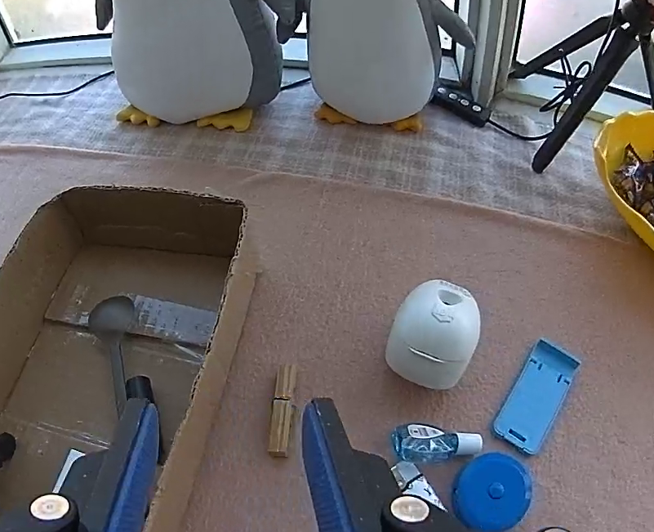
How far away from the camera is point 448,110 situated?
1.639ft

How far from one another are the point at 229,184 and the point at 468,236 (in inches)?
8.19

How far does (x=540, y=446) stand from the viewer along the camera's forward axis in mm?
293

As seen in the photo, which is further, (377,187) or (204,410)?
(377,187)

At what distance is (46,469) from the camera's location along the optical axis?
27.4 centimetres

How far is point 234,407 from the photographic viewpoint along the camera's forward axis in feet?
1.026

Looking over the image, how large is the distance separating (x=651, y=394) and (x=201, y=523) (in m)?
0.325

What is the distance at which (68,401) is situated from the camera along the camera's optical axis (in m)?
0.306

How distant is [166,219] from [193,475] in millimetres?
186

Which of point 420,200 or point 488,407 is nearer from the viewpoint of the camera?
point 488,407

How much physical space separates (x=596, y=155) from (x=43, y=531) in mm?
436

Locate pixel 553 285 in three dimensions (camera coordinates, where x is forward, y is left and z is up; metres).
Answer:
(0.367, -0.178, -0.014)

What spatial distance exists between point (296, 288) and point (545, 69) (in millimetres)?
387

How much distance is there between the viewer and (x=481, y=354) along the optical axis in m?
0.335

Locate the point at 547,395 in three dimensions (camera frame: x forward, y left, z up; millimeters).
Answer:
(310, -151, -83)

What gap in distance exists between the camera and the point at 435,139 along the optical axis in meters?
0.472

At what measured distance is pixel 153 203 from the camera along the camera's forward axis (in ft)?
1.144

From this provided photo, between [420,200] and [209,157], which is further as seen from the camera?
[209,157]

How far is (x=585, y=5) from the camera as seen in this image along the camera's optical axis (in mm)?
425

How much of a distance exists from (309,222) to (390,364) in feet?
0.493

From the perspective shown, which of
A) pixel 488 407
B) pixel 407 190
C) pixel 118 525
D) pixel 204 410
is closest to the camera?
pixel 118 525

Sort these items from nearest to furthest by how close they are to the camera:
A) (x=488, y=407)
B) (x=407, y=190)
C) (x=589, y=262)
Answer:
(x=488, y=407), (x=589, y=262), (x=407, y=190)

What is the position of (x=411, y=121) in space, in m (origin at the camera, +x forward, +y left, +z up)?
(0.474, -0.085, 0.139)
